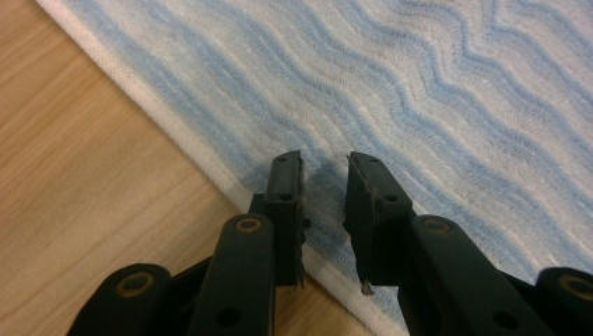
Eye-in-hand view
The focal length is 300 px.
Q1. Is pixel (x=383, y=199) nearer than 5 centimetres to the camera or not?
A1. No

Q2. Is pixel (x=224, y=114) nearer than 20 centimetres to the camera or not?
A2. Yes

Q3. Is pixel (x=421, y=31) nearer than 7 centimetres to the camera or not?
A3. No

